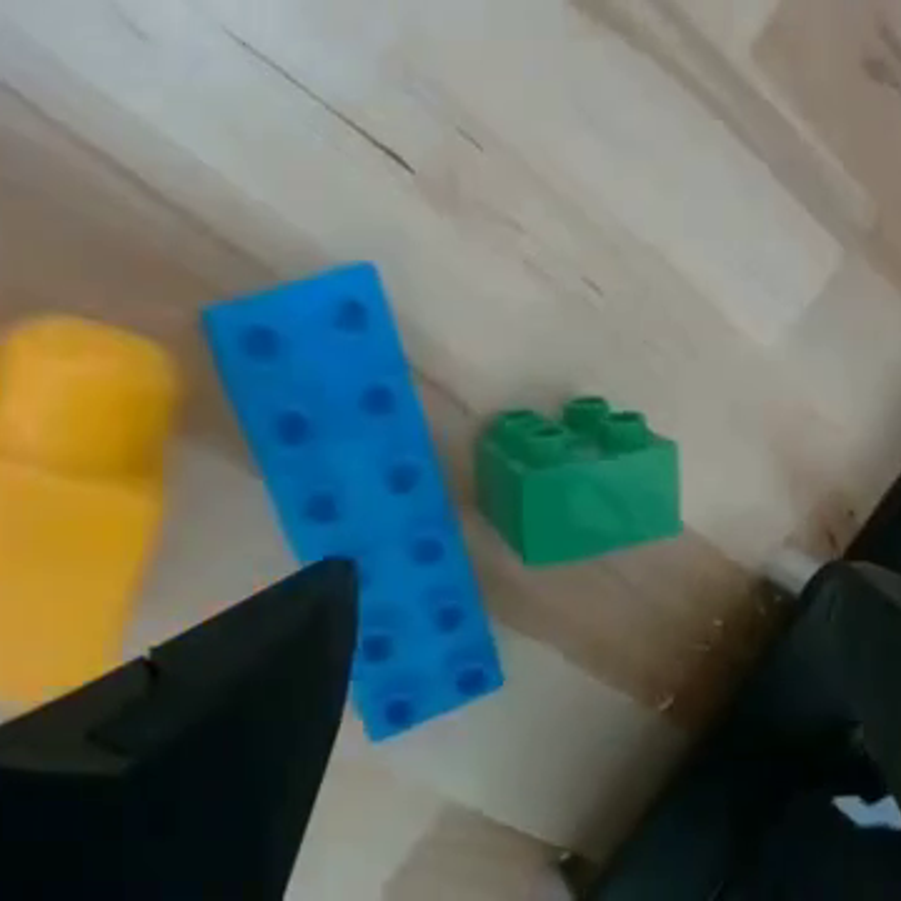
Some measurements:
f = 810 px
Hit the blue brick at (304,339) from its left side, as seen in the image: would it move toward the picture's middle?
Yes

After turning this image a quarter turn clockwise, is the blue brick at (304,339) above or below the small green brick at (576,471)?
Above

